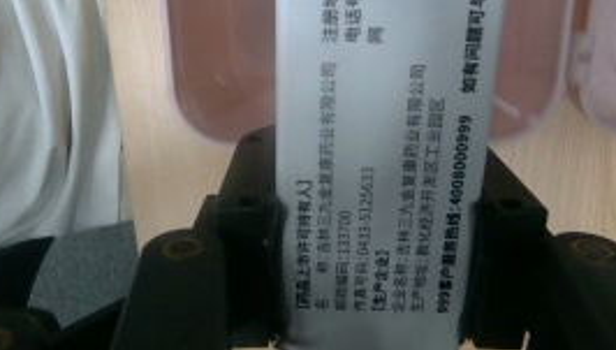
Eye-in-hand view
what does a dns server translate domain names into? ip addresses
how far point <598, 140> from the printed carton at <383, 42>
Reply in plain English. The real-world distance between point <598, 140> and the printed carton at <383, 42> is approximately 32.2cm.
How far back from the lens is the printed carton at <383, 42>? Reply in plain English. The printed carton at <383, 42> has a depth from the camera of 6.9cm.
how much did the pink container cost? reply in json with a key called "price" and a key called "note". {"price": null, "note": "can't tell the price from the photo"}
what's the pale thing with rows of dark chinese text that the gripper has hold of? it looks like a medicine box.
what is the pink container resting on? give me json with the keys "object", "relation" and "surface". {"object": "pink container", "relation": "on", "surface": "light wooden tabletop"}
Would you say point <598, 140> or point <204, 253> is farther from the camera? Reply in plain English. When point <598, 140> and point <204, 253> are compared by camera distance, the farther is point <598, 140>.
